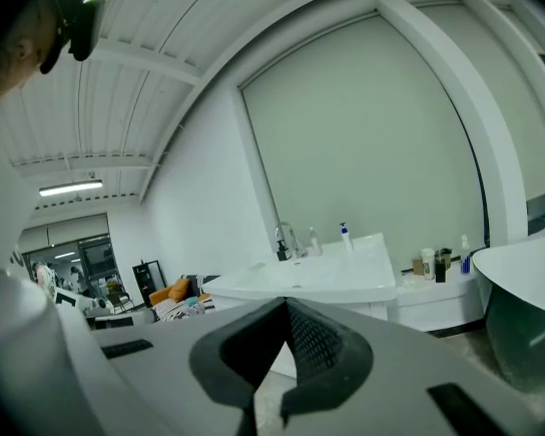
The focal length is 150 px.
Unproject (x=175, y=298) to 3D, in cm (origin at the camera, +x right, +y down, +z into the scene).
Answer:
(-135.2, 108.0, 177.3)

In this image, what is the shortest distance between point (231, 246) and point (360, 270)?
119.5cm

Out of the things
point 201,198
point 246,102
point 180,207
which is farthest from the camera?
point 180,207

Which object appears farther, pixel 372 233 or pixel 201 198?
pixel 201 198

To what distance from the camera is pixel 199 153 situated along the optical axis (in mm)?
1591

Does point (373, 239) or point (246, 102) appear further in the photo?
point (246, 102)

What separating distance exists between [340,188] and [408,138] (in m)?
0.58

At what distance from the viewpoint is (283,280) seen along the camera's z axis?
0.67m

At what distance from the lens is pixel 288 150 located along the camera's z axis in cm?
117.1

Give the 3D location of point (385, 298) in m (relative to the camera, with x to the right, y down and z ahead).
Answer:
(0.302, 0.220, 0.314)

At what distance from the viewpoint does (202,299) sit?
57.92 inches

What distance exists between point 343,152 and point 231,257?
133.9 cm

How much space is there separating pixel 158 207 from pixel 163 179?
25.89 inches

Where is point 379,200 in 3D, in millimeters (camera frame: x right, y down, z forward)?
(702, -119, 854)

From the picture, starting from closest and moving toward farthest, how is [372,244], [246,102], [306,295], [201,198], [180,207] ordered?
[306,295] → [372,244] → [246,102] → [201,198] → [180,207]

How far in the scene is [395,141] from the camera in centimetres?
73.1

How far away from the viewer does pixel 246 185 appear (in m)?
1.22

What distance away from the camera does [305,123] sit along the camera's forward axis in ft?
3.47

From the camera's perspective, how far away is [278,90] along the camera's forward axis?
1137mm

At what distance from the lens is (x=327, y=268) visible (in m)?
0.64

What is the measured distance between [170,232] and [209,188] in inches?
59.12

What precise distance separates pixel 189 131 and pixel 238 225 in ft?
4.78
